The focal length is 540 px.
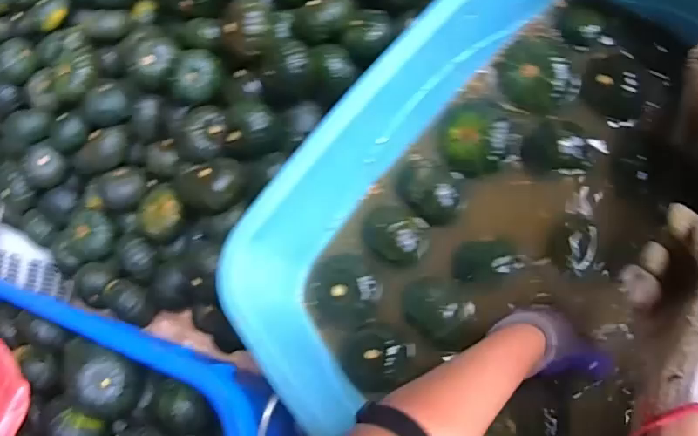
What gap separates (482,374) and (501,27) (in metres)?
0.386

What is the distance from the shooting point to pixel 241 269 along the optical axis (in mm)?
546

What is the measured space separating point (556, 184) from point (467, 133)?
0.383 feet

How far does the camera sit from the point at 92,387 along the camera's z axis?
19.67 inches

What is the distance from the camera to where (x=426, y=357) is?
1.835ft

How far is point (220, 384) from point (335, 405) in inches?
4.49

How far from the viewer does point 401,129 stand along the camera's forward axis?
0.599m

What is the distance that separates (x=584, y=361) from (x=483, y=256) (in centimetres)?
16.5

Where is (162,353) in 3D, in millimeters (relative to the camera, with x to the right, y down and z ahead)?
(-185, 138, 505)

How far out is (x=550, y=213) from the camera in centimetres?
55.2

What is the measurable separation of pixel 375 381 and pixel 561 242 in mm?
247

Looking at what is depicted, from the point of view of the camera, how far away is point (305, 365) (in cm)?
52.9

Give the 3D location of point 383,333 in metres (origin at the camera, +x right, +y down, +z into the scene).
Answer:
(0.039, 0.126, 0.580)

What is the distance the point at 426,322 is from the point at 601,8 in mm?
421

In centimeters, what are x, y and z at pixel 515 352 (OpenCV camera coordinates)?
(13.8, 10.8, 41.2)

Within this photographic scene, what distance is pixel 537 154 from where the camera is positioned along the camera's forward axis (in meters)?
0.566

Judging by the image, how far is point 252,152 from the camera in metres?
0.798

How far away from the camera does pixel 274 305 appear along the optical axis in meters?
0.576
